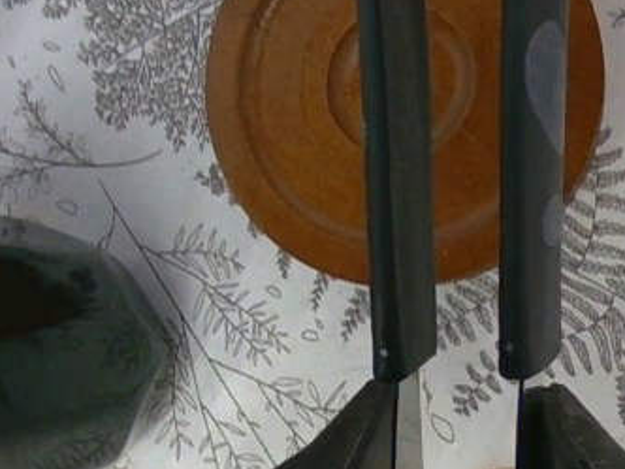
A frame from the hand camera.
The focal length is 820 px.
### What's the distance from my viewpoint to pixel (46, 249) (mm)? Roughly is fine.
~216 millimeters

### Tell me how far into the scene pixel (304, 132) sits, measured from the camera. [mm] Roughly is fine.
~231 millimeters

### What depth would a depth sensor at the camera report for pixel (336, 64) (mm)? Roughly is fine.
~230 millimeters

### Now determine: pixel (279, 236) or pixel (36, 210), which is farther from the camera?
pixel (36, 210)

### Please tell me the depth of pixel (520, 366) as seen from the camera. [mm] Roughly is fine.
~116 millimeters

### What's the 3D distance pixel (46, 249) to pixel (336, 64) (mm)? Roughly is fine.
~88 millimeters

